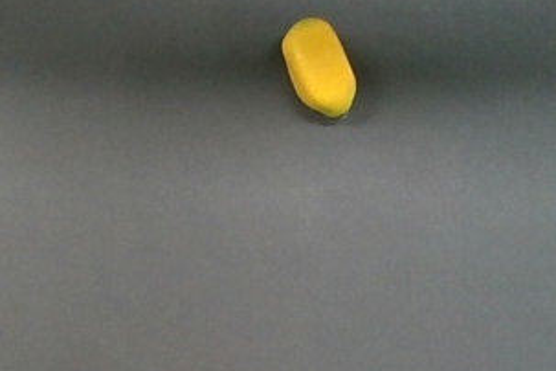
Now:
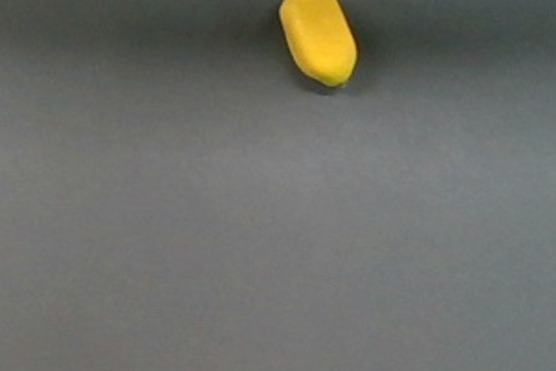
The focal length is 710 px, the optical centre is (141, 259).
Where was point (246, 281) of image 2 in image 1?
[250, 306]
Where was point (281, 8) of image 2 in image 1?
[283, 42]
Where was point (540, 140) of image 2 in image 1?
[535, 169]
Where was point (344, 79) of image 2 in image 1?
[344, 111]
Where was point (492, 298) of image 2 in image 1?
[491, 323]
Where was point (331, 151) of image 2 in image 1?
[332, 180]
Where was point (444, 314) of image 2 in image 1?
[444, 339]
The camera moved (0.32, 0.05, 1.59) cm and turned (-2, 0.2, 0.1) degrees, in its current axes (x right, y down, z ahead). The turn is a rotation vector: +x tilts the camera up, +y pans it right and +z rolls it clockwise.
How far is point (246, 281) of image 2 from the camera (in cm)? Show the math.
Match in image 1: (250, 306)
Lens distortion: small
Without the rotation = (250, 306) rotated by (2, -0.2, -0.1) degrees = (247, 281)
Disparity in x = 247 - 246 = 1 px, too small to triangulate
Depth ≈ 61.6 cm
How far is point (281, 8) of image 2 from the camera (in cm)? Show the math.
Match in image 1: (283, 42)
Lens distortion: small
Without the rotation = (283, 42) rotated by (2, -0.2, -0.1) degrees = (282, 15)
Disparity in y = 15 - 8 = 7 px, too small to triangulate
Depth ≈ 57.7 cm
